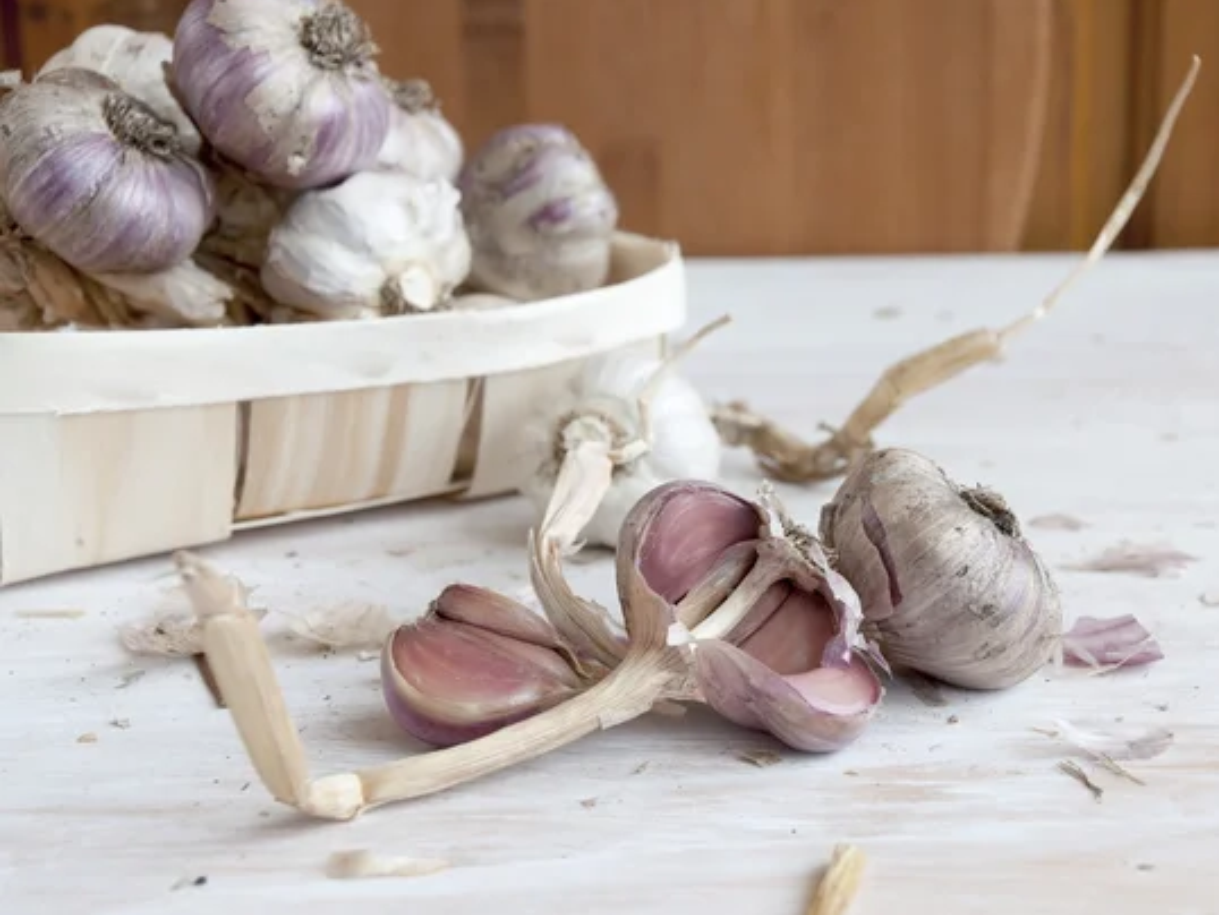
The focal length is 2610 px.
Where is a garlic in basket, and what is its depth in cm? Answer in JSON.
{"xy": [368, 248], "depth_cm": 69.5}
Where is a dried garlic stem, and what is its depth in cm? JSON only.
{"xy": [402, 775], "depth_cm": 53.8}
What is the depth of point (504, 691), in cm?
56.5
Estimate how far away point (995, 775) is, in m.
0.561
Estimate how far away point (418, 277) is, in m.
0.707
